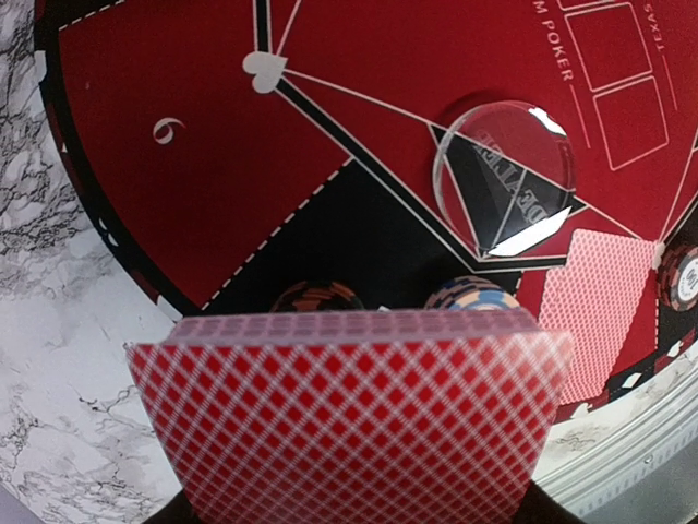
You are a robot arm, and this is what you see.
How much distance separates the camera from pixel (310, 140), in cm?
About 13 centimetres.
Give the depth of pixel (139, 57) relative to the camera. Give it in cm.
11 centimetres from the camera.
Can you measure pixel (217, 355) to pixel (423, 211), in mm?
Approximately 110 millimetres.
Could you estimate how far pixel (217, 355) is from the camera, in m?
Around 0.04 metres.
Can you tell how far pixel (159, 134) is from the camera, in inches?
Around 5 inches.
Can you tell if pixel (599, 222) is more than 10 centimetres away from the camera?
Yes.
